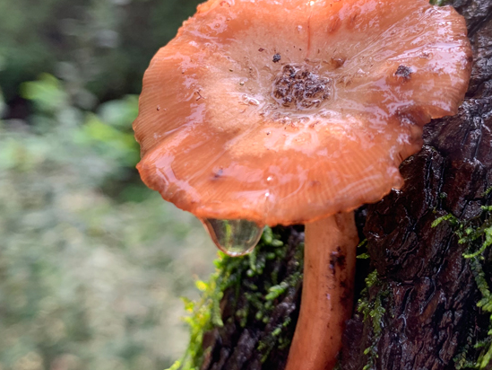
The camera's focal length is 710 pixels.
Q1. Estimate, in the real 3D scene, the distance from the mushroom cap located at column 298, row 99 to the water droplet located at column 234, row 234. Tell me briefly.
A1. About 2 centimeters apart.

